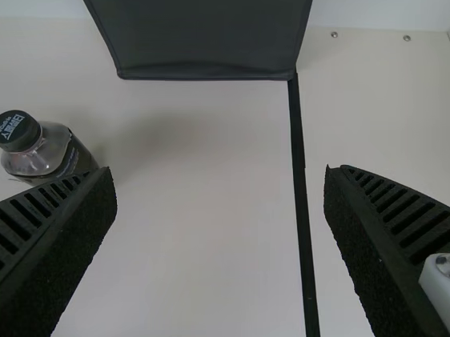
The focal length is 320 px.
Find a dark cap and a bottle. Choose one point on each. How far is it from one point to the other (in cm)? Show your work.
Dark cap: at (14, 130), depth ~ 29.6 cm
Bottle: at (43, 151), depth ~ 32.3 cm
Gap across the image ~ 2.2 cm
Depth gap = 32.3 - 29.6 = 2.7 cm
Distance = sqrt(gap across the image**2 + depth gap**2) = sqrt(2.2**2 + 2.7**2) = 3.5 cm
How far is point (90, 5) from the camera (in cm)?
40.1
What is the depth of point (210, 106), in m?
0.509
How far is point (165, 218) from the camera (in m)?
0.429
